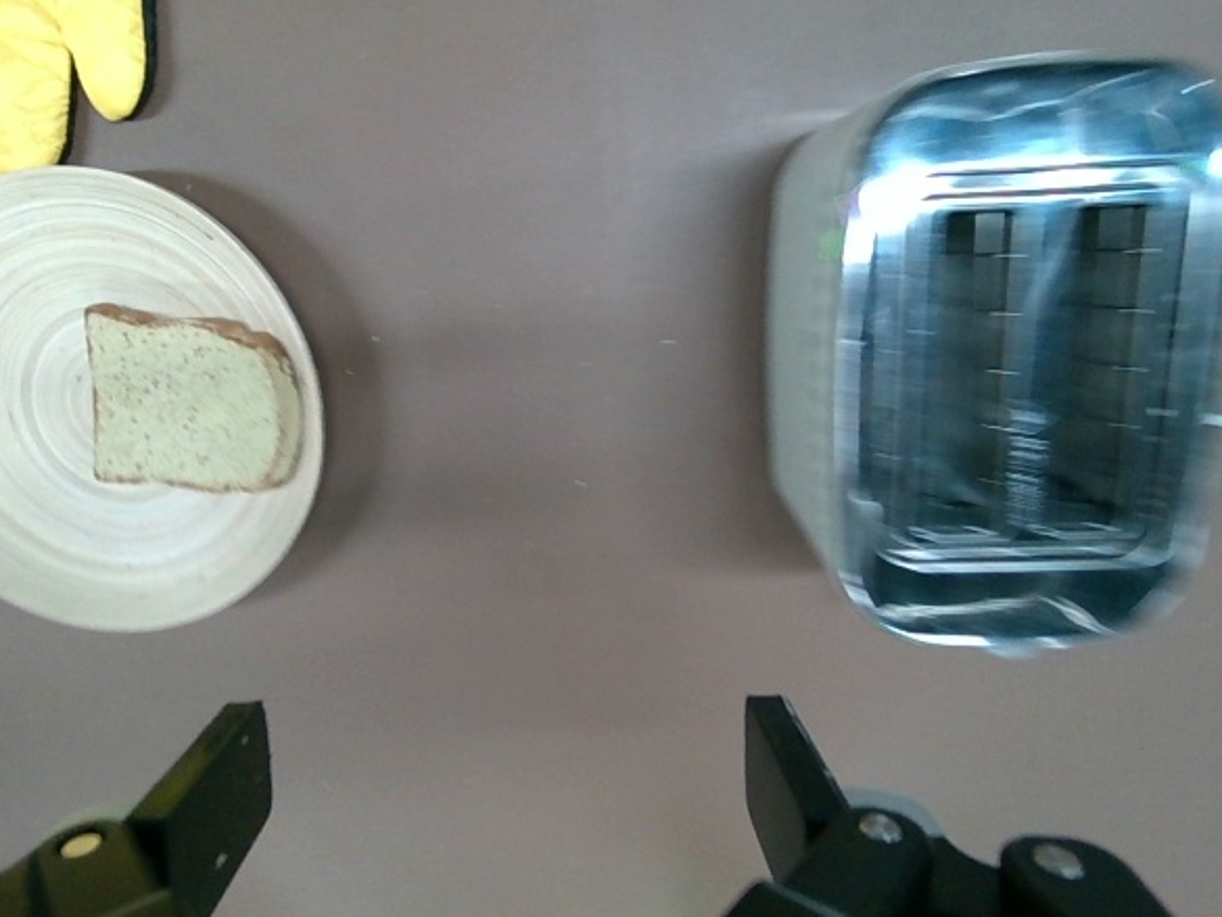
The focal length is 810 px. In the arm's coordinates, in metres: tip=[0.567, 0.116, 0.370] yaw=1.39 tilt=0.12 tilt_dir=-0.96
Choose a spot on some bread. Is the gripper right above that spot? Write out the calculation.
Bread: pixel (191, 400)
Spot straight below the gripper: (588, 393)
Error right in the image ≈ -0.247 m
Error up in the image ≈ 0.003 m
Image right, in the arm's axes = (cos(yaw), sin(yaw)) = (cos(1.39), sin(1.39)) = (0.180, 0.984)
Image up, in the arm's axes = (-sin(yaw), cos(yaw)) = (-0.984, 0.180)
Move = error right × image right + error up × image up = -0.247 × (0.180, 0.984) + 0.003 × (-0.984, 0.180) = (-0.047, -0.243) m
Target = tip + move = (0.567, 0.116) + (-0.047, -0.243) = (0.520, -0.127) m
Length of the move = √((-0.047)² + (-0.243)²) = 0.248 m
Lined up (within 0.02 m)? 0.248 ≥ 0.02, so no
